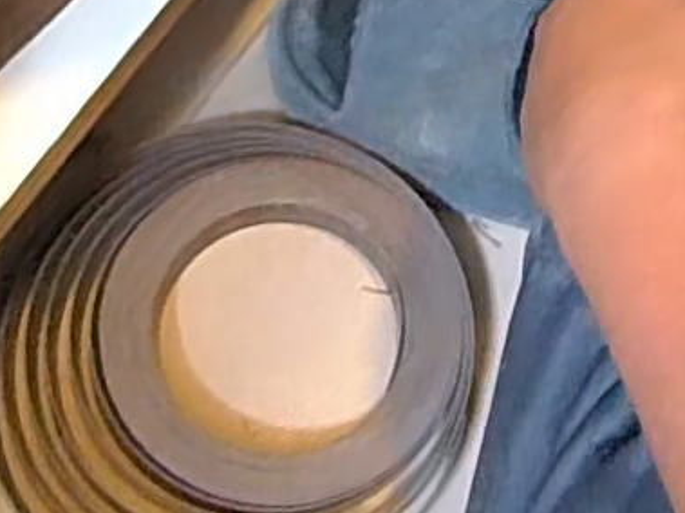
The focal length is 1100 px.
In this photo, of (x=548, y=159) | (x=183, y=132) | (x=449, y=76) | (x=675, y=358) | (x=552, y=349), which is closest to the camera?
(x=675, y=358)

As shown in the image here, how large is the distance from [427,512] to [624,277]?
281 mm

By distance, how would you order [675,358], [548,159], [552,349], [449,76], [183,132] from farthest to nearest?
[183,132]
[449,76]
[552,349]
[548,159]
[675,358]

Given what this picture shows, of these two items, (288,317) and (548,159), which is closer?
(548,159)

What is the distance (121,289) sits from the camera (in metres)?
0.576

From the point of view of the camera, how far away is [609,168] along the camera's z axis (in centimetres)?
30.3

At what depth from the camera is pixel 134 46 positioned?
1.601 feet

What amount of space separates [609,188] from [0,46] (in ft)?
0.976

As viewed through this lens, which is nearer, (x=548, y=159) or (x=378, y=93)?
(x=548, y=159)

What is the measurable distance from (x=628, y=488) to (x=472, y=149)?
247 mm

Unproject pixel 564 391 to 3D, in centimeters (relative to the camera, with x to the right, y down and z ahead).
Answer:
(8.4, 5.1, 41.7)

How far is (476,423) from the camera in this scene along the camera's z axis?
561mm

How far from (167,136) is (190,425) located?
0.164m

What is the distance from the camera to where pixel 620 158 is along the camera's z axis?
0.301 m

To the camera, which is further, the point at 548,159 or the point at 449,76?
the point at 449,76

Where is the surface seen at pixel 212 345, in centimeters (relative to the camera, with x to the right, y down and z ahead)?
(-6.9, 4.7, 58.2)

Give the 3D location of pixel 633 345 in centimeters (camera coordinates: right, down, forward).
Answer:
(7.8, 2.4, 29.6)

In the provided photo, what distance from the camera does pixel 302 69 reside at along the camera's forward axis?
60.0 cm

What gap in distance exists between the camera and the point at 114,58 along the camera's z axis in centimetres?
48.5

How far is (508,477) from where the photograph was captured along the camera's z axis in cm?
40.9

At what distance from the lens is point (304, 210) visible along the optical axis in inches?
23.39

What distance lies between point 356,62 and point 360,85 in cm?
1.2

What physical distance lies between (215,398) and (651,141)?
1.064ft
